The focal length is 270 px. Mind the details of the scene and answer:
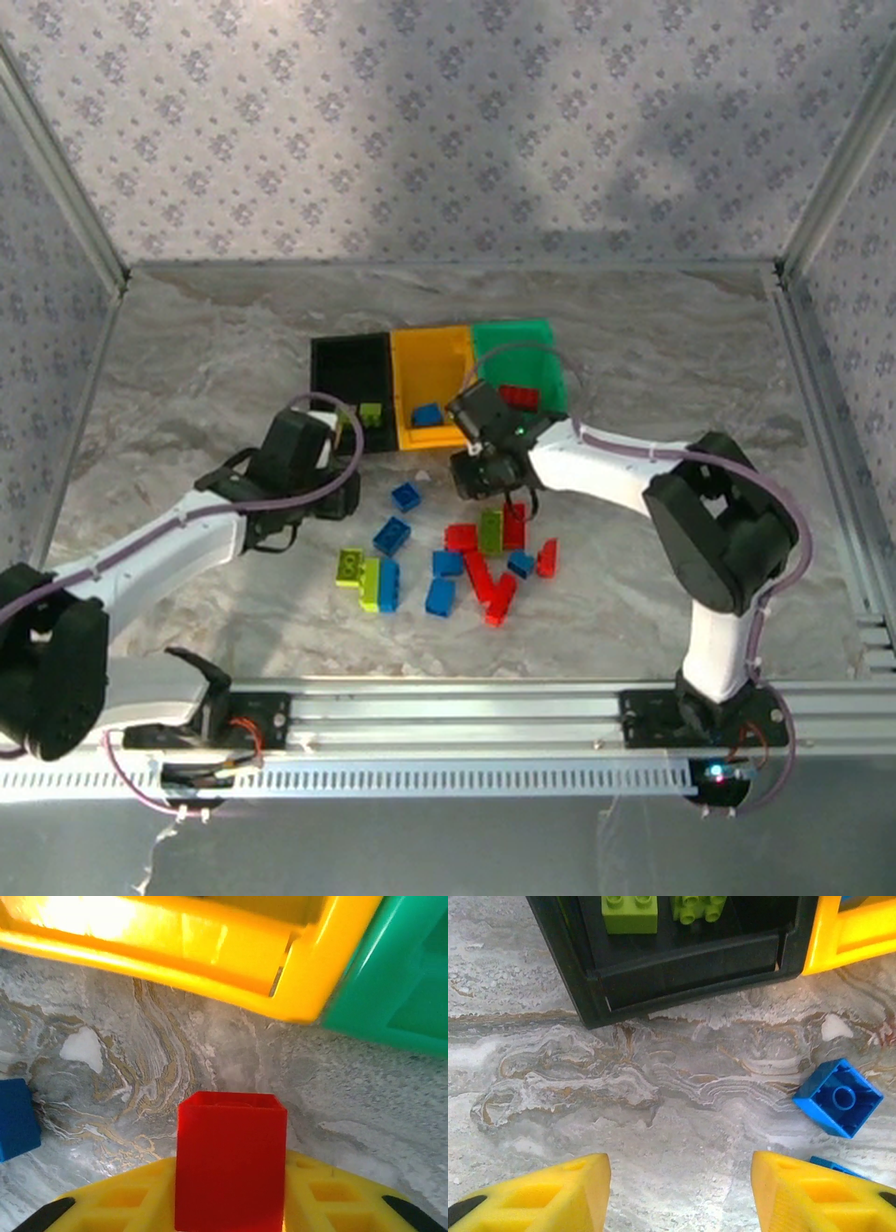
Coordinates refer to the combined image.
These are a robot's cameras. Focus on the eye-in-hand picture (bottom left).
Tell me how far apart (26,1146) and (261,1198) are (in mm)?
100

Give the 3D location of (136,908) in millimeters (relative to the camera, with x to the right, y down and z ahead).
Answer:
(-24, -43, 74)

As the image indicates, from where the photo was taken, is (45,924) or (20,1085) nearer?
(45,924)

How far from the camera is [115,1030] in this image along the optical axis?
4.80 inches

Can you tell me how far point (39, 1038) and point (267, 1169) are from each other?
11.7cm

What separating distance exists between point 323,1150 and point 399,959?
0.264 ft

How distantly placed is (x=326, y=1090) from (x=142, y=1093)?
0.080 meters

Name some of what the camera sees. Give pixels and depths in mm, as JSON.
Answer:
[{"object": "orange-yellow bin", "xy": [210, 952], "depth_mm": 77}, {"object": "red brick", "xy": [231, 1151], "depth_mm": 77}, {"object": "green bin", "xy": [392, 987], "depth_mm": 67}]

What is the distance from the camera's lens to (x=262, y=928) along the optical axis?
7.0 centimetres

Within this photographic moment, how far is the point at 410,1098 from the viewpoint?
0.365 ft

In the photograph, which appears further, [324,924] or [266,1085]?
[266,1085]

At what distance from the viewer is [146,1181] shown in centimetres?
7.2

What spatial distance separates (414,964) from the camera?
0.061m

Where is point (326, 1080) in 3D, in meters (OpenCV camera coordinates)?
(0.043, 0.007, 0.114)

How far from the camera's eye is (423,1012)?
2.79 inches

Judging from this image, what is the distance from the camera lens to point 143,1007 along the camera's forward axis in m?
0.121

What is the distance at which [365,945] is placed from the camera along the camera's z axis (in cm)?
6.2

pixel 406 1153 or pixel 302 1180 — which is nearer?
pixel 302 1180
